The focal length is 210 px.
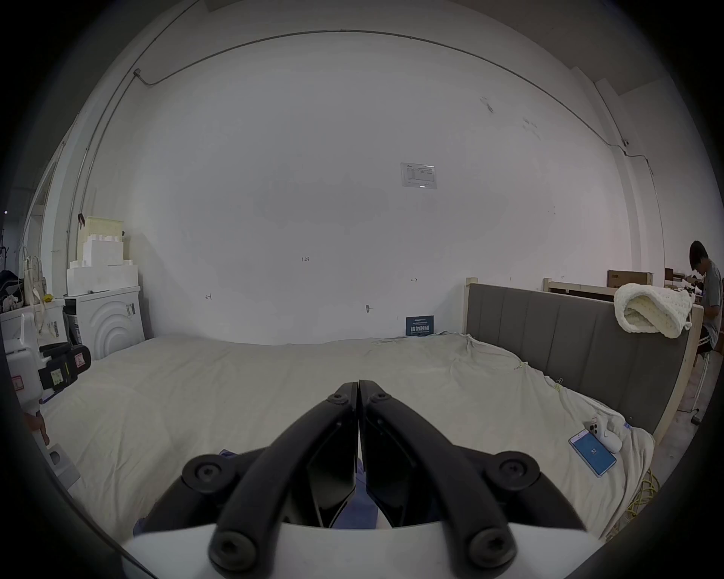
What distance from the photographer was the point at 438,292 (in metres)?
1.24

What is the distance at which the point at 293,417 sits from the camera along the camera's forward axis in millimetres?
501

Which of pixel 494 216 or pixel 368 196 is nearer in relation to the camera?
pixel 368 196

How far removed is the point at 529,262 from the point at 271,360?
5.865 feet

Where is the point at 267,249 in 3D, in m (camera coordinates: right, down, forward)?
(-0.534, -0.227, 1.121)

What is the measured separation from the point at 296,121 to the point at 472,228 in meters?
1.33

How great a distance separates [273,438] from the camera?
40.9cm

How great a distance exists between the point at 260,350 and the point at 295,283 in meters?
0.41

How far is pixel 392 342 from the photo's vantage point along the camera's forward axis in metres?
1.09

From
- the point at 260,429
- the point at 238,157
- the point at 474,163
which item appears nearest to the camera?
the point at 260,429

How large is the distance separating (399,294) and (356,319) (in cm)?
28.1

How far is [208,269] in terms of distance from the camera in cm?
109.3

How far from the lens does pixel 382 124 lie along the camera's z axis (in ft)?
3.62

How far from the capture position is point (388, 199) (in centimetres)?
115.9

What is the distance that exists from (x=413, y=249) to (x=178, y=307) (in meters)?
1.56

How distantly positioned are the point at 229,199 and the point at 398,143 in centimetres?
109.8

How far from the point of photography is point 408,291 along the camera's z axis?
47.97 inches

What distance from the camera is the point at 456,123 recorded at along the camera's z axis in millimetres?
1140

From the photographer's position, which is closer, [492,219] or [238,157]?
[238,157]

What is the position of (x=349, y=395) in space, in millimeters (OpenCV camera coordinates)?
(-6, 49, 90)

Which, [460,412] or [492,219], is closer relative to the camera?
[460,412]

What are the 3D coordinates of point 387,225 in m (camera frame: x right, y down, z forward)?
(0.139, -0.366, 1.172)

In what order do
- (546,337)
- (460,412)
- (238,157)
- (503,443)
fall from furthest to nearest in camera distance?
1. (238,157)
2. (546,337)
3. (460,412)
4. (503,443)
